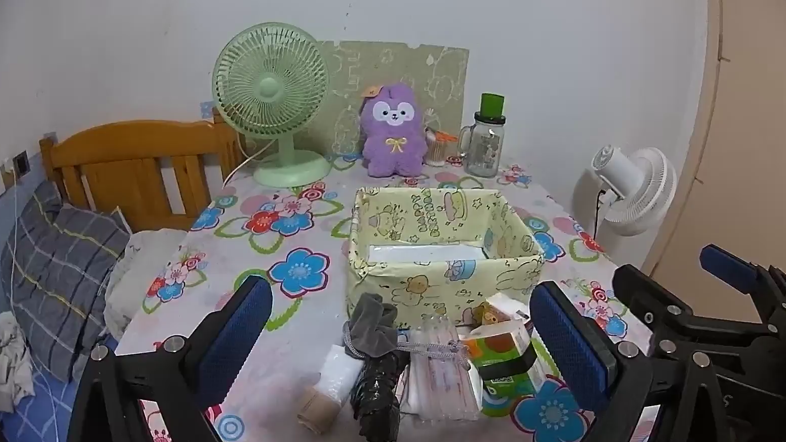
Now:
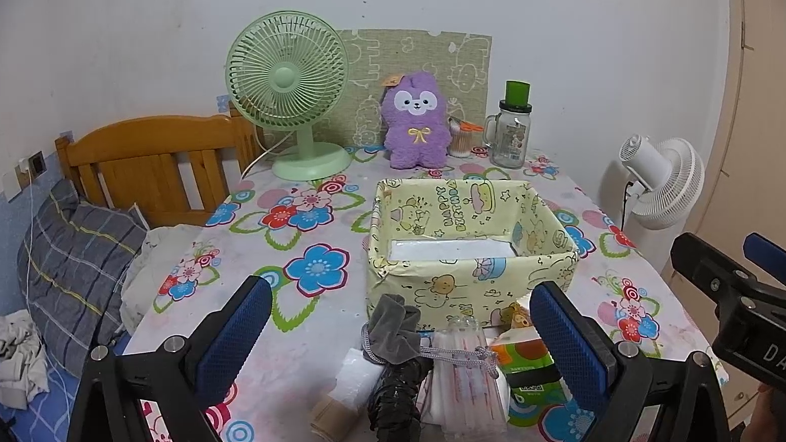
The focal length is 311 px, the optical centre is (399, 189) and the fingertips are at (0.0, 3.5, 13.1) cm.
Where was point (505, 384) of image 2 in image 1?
[477, 377]
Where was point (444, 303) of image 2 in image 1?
[419, 302]
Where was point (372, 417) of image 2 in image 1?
[355, 407]
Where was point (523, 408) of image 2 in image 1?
[496, 399]
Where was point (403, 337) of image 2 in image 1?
[381, 332]
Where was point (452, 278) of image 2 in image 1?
[426, 279]
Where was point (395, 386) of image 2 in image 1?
[375, 377]
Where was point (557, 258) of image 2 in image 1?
[524, 261]
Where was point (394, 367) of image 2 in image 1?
[373, 360]
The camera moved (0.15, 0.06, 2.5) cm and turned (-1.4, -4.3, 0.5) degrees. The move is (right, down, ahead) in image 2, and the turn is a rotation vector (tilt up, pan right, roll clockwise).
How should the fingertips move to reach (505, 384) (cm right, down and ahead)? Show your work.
Same point in image 1: (477, 377)
Lens distortion: too large to triangulate
Depth ≈ 21.4 cm
Right of the camera ≈ 8.9 cm
Down from the camera ≈ 16.5 cm
Offset = (right, down, depth) − fingertips = (8.9, 16.5, 21.4) − (0.0, 3.5, 13.1) = (8.9, 13.0, 8.3) cm
Between the fingers? no
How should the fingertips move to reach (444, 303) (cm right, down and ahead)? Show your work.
Same point in image 1: (419, 302)
Lens distortion: small
With the camera's turn undone = (419, 302) rotated by (1.4, 4.3, -0.5) degrees = (443, 294)
Disparity in y = 294 − 303 = -9 px, too small to triangulate
Depth ≈ 26.4 cm
Right of the camera ≈ 4.1 cm
Down from the camera ≈ 10.2 cm
Offset = (right, down, depth) − fingertips = (4.1, 10.2, 26.4) − (0.0, 3.5, 13.1) = (4.1, 6.7, 13.3) cm
Between the fingers? no
